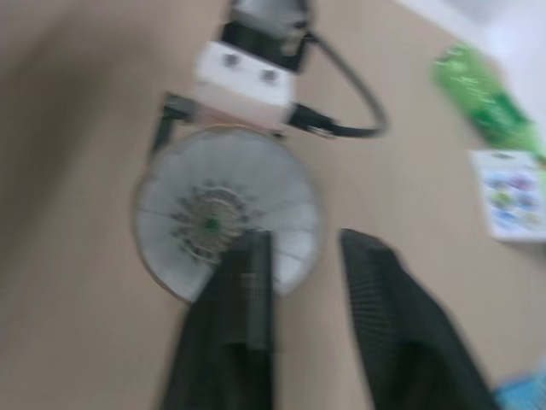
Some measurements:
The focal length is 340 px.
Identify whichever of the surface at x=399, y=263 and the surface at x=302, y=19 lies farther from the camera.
the surface at x=302, y=19
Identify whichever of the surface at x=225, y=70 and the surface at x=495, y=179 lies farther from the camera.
the surface at x=495, y=179
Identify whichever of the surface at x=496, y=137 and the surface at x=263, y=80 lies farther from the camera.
the surface at x=496, y=137
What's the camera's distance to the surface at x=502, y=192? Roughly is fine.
roughly 474 millimeters
